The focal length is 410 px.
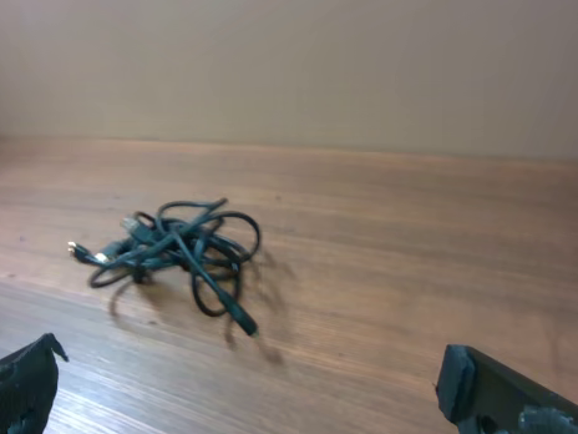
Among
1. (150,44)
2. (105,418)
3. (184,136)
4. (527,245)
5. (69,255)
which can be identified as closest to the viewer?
(105,418)

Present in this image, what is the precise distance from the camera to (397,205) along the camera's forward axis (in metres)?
0.479

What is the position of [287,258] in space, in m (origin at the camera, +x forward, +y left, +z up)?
(0.410, 0.003, -0.042)

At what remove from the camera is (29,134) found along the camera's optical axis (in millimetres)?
838

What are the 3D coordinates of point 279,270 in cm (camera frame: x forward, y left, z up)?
(39.6, 1.0, -5.2)

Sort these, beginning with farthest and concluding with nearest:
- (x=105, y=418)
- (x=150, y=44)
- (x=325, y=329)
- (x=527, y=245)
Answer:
(x=150, y=44) → (x=527, y=245) → (x=325, y=329) → (x=105, y=418)

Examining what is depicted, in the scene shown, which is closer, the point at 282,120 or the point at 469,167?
the point at 469,167

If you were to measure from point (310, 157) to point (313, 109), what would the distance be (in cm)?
7.2

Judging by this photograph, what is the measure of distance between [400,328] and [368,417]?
0.081m

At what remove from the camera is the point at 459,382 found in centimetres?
9.4

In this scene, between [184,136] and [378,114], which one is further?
[184,136]

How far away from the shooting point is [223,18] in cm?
57.2

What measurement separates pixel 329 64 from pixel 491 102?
0.213m

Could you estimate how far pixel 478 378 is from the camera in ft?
0.284

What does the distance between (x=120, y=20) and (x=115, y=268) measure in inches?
17.17

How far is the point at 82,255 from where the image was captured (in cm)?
42.8

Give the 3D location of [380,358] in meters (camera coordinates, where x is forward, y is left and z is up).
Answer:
(0.304, -0.067, -0.104)

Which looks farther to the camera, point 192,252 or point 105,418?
point 192,252

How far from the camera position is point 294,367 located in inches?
11.88

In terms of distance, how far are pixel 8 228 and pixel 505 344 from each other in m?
0.570

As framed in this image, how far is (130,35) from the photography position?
2.077ft

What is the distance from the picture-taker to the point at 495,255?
392 millimetres

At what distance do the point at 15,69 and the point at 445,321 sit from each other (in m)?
0.869
